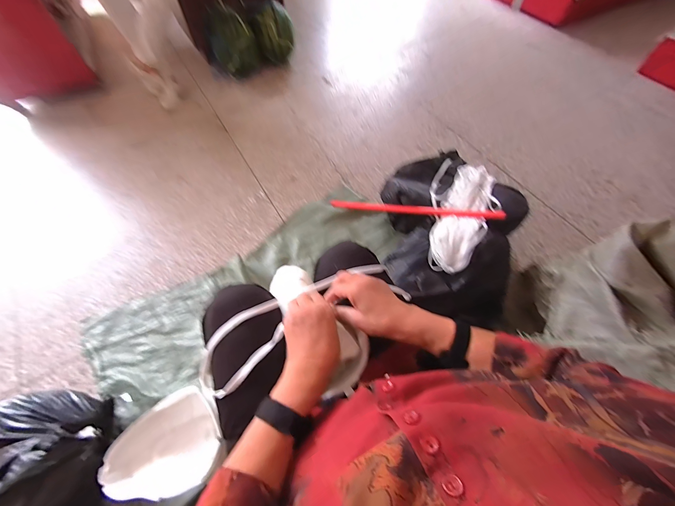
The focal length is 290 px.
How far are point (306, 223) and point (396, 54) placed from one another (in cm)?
139.3

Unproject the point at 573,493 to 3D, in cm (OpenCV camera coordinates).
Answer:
(13.5, 13.7, 16.5)

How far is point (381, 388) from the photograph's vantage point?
0.286 metres

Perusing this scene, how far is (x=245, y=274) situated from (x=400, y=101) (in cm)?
127.6

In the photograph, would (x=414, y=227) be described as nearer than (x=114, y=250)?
Yes

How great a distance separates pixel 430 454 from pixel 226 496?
7.94 inches

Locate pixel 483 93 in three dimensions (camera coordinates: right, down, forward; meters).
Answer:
(0.758, -0.828, 1.496)

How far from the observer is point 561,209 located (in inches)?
46.84

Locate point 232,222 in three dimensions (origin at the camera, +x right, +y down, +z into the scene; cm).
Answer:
(-41.8, -12.2, 114.5)

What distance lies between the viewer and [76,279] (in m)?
1.056

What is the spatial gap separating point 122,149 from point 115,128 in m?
0.197

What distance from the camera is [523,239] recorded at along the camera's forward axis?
111.0 centimetres

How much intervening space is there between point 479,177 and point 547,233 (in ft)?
1.324

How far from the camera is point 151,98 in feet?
5.028

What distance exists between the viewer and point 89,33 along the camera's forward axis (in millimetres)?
1811

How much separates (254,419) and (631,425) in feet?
1.089

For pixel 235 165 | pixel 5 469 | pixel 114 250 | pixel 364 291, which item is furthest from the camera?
pixel 235 165

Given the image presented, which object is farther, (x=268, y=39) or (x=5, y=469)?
(x=268, y=39)

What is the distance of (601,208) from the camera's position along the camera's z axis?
1191mm

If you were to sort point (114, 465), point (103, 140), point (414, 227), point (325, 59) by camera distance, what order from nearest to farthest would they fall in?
point (114, 465), point (414, 227), point (103, 140), point (325, 59)

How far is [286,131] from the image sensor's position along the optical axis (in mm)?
1431

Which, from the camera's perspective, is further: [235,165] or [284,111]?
[284,111]

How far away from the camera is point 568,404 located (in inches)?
8.88
